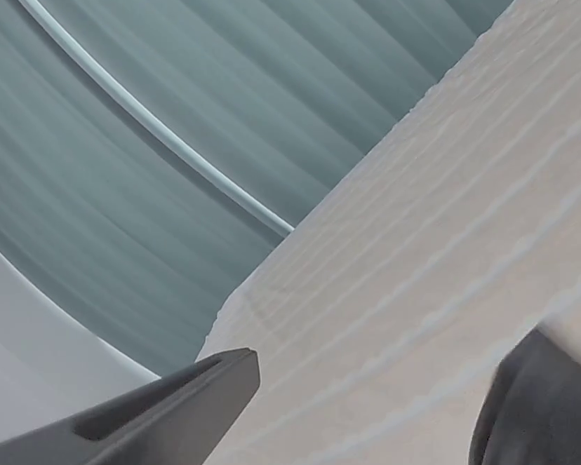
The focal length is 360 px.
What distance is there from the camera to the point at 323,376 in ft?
1.457

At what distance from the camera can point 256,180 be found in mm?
1507

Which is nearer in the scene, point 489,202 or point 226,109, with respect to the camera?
point 489,202

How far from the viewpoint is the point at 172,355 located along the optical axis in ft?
7.444

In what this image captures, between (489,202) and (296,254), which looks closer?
(489,202)

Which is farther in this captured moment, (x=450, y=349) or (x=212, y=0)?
(x=212, y=0)

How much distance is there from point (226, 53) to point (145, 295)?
53.30 inches

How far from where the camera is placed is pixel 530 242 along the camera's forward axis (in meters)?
0.255

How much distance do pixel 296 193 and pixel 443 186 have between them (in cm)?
106.4

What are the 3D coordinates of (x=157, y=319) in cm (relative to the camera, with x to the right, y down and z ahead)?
(-76.1, 49.1, 211.9)

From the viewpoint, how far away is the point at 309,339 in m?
0.552

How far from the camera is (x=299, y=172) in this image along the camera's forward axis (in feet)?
4.748

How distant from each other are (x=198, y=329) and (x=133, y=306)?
15.60 inches

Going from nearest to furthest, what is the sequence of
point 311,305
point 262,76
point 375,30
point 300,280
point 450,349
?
point 450,349
point 311,305
point 300,280
point 375,30
point 262,76

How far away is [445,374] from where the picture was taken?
26.6cm

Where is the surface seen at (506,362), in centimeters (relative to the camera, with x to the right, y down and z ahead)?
(13.9, 9.4, 21.4)

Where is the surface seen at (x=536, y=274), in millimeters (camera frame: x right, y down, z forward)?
(181, 38, 233)

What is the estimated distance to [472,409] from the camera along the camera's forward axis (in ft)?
0.731

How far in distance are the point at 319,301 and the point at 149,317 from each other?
1.781m

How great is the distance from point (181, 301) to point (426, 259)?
1788 mm

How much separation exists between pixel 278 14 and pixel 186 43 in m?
0.372

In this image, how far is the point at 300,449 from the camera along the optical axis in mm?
389

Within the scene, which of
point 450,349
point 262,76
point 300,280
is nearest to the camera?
point 450,349
